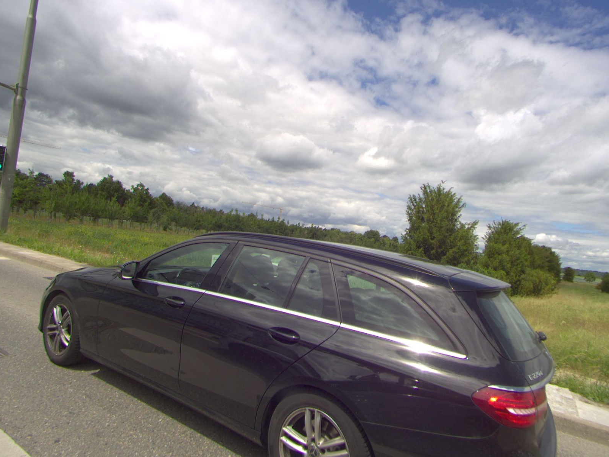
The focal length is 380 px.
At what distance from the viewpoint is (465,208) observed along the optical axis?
15883 millimetres

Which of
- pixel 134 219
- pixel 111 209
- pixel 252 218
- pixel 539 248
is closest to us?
pixel 539 248

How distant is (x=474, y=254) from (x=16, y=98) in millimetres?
20277

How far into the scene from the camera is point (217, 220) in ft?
227

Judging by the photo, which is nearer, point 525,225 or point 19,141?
point 19,141

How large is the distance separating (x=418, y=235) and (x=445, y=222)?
118 cm

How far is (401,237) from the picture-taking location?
16.4m

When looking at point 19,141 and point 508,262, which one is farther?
point 508,262

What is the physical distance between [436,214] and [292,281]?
13265 millimetres

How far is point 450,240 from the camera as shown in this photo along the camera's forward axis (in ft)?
50.3

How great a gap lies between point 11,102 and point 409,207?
1570 cm

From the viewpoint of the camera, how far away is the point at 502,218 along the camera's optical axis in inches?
1143

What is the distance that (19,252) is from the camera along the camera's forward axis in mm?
10652

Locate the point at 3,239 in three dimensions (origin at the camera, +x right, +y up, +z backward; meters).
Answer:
(-10.37, -0.38, -13.41)

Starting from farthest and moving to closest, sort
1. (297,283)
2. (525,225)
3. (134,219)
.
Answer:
1. (134,219)
2. (525,225)
3. (297,283)

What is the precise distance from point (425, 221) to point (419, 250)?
1.43 m

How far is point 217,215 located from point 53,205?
35.0 meters

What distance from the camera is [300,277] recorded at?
3.65m

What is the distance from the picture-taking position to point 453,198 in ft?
50.1

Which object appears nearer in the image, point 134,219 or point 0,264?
point 0,264

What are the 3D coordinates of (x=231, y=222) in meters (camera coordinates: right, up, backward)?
(-14.03, 1.10, -73.91)

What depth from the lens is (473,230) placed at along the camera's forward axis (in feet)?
50.3

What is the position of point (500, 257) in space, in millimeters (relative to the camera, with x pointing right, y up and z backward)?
(13671, -1961, -25572)
